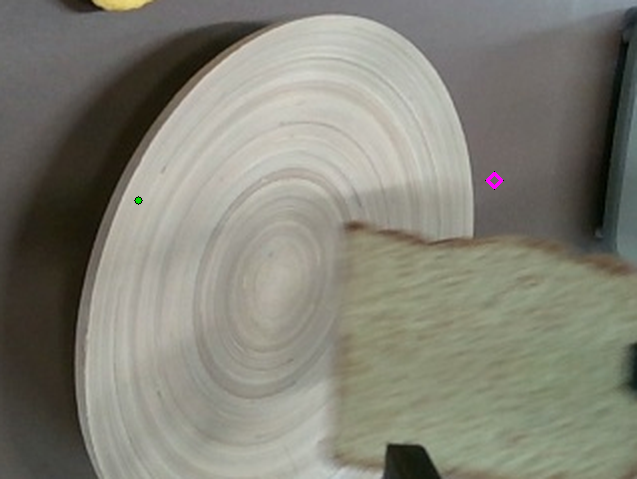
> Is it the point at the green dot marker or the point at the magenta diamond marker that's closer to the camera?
point at the green dot marker
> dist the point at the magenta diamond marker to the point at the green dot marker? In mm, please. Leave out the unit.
382
